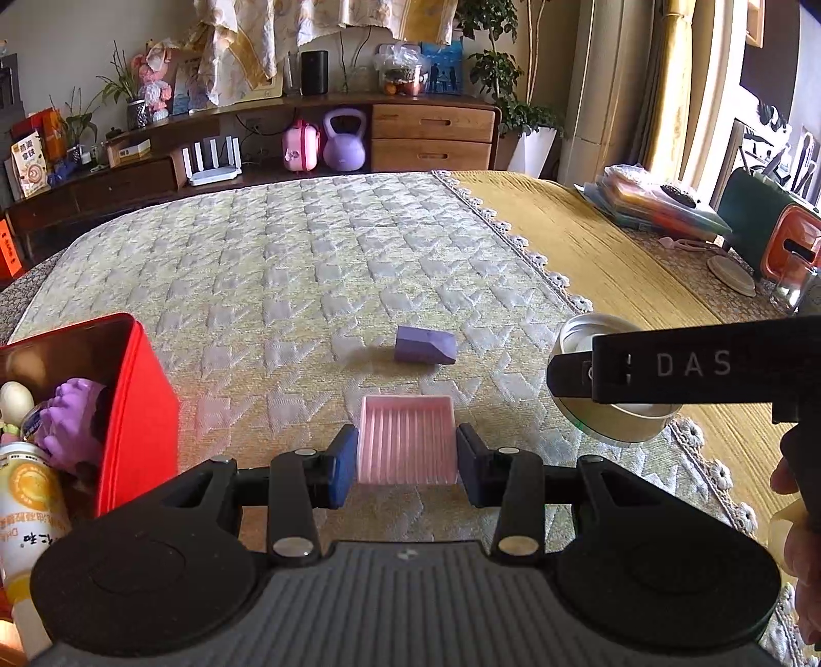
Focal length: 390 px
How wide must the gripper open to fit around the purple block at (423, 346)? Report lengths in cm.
approx. 2 cm
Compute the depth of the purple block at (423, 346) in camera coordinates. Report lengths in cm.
approx. 23 cm
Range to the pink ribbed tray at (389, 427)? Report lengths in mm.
approx. 141 mm
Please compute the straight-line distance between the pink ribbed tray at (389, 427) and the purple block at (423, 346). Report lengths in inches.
approx. 4 in
